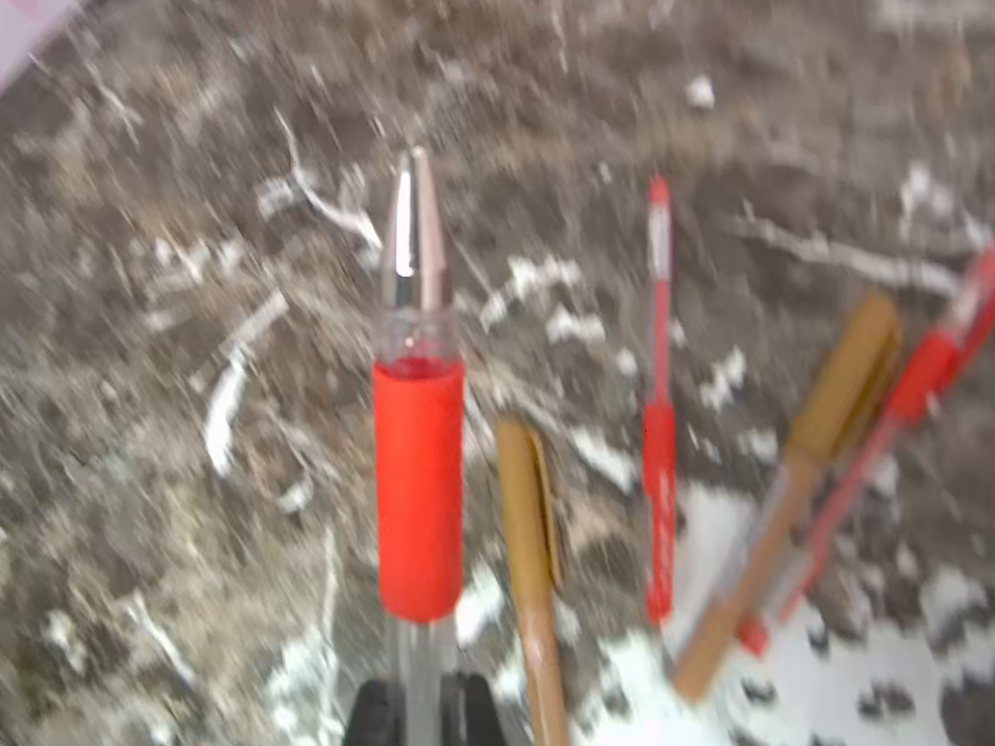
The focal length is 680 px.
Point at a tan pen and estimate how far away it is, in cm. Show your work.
Pixel: (856, 372)
Endpoints: (677, 691), (894, 307)
Span in the image = sqrt((894 - 677)**2 + (691 - 307)**2) = 441 px
Physical span ~ 13.6 cm
Distance from the camera = focal length * physical span / span in the image = 680 * 13.6 / 441 = 21.0 cm
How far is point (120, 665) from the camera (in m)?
0.27
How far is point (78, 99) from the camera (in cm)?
40.8
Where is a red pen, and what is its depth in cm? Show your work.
Pixel: (656, 422)
Endpoints: (659, 177), (659, 621)
Span in the image = 621 - 177 = 444 px
Physical span ~ 15.2 cm
Distance from the camera = focal length * physical span / span in the image = 680 * 15.2 / 444 = 23.3 cm
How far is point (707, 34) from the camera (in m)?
0.30
